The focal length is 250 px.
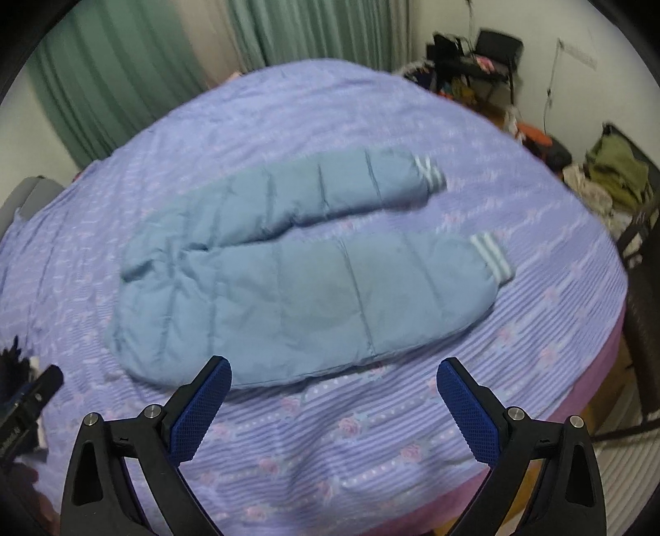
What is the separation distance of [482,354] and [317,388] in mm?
152

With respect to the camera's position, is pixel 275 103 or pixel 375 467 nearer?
pixel 375 467

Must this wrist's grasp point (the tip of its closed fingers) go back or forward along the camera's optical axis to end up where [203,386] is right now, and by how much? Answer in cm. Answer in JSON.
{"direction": "back", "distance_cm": 4.6}

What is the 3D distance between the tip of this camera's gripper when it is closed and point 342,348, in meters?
0.071

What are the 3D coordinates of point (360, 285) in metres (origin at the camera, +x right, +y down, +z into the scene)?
(0.022, 0.003, 0.220)

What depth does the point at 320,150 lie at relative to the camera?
14.99 inches

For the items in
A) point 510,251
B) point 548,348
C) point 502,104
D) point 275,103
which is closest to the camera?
point 548,348

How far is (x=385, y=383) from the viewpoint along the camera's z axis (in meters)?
0.200

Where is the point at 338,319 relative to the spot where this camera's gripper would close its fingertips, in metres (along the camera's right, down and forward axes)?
(0.001, -0.006, 0.080)

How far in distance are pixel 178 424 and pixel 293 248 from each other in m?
0.200

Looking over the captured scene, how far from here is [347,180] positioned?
0.291 metres

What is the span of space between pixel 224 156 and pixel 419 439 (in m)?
0.523

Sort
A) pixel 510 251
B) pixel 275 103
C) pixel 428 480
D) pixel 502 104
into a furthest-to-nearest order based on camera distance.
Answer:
pixel 502 104 → pixel 275 103 → pixel 510 251 → pixel 428 480

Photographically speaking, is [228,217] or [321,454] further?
[228,217]

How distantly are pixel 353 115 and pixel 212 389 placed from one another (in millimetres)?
540

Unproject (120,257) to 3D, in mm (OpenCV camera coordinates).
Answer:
(-370, -43, 323)

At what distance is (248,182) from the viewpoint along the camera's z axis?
31.1 centimetres

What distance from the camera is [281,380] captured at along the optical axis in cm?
19.3

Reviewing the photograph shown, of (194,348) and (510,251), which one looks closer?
(194,348)

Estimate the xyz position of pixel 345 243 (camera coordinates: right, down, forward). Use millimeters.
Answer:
(10, -38, 244)

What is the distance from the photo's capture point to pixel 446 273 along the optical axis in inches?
8.55

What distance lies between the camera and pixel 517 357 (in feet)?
0.629

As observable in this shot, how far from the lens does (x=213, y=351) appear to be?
204 millimetres

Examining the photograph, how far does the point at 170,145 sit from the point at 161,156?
0.057 meters

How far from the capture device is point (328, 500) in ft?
0.521

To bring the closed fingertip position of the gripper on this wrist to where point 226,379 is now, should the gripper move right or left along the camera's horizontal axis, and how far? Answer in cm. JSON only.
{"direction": "left", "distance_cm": 5.1}

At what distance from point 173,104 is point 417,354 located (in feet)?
7.592
